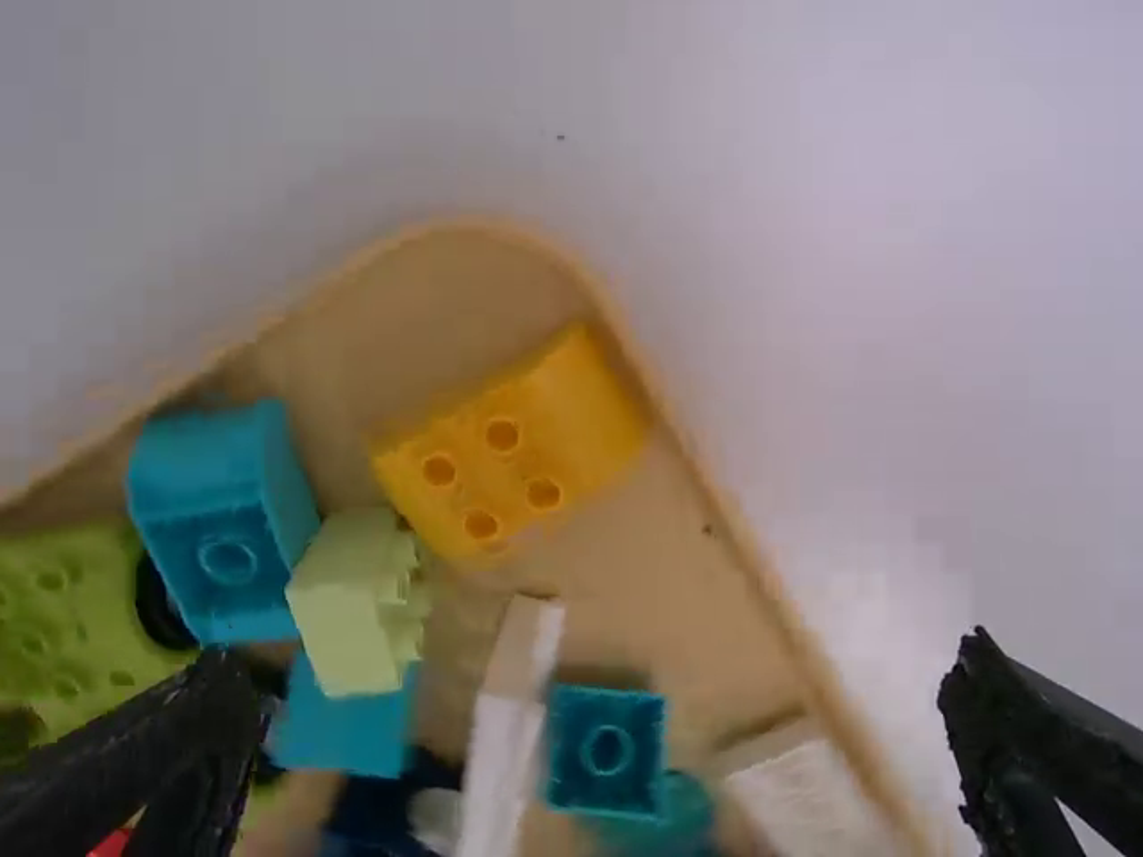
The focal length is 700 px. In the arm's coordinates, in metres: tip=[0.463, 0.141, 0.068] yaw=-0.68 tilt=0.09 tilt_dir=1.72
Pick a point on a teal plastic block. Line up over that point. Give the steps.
Teal plastic block: at (215, 518)
Going straight down, the gripper lands at: (608, 476)
Error right in the picture ≈ -0.089 m
Error up in the picture ≈ -0.010 m
Picture right, in the arm's axes = (cos(yaw), sin(yaw)) = (cos(-0.68), sin(-0.68)) = (0.778, -0.629)
Picture up, in the arm's axes = (-sin(yaw), cos(yaw)) = (0.629, 0.778)
Move = error right × picture right + error up × picture up = -0.089 × (0.778, -0.629) + (-0.010) × (0.629, 0.778) = (-0.076, 0.048) m
Target = tip + move = (0.463, 0.141) + (-0.076, 0.048) = (0.387, 0.189) m
Distance to move = √((-0.076)² + 0.048²) = 0.090 m
Lined up before the move (within 0.02 m)? 0.090 ≥ 0.02, so no
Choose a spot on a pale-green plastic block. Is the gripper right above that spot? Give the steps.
Pale-green plastic block: at (352, 600)
Going straight down, the gripper lands at: (608, 476)
Error right in the picture ≈ -0.057 m
Error up in the picture ≈ -0.027 m
Picture right, in the arm's axes = (cos(yaw), sin(yaw)) = (cos(-0.68), sin(-0.68)) = (0.778, -0.629)
Picture up, in the arm's axes = (-sin(yaw), cos(yaw)) = (0.629, 0.778)
Move = error right × picture right + error up × picture up = -0.057 × (0.778, -0.629) + (-0.027) × (0.629, 0.778) = (-0.061, 0.015) m
Target = tip + move = (0.463, 0.141) + (-0.061, 0.015) = (0.402, 0.156) m
Distance to move = √((-0.061)² + 0.015²) = 0.063 m
Lined up (within 0.02 m)? 0.063 ≥ 0.02, so no
